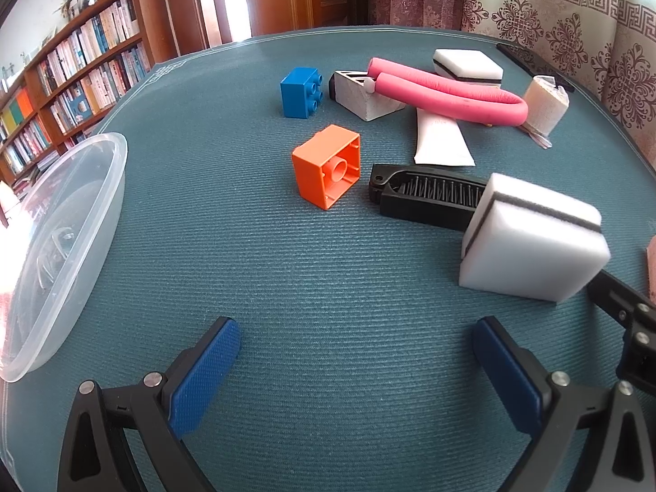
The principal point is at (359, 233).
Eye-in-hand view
Provide the 3D position vector of the white sponge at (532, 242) in the camera's frame, axes x right, y down, z forward, in centimeters. (6.2, 0.1, 8.3)
Locate the pink hair roller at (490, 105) in 3D relative to the camera. Output x, y, z in centimeters, where the axes are x right, y down, z forward. (8.7, -8.7, 14.8)
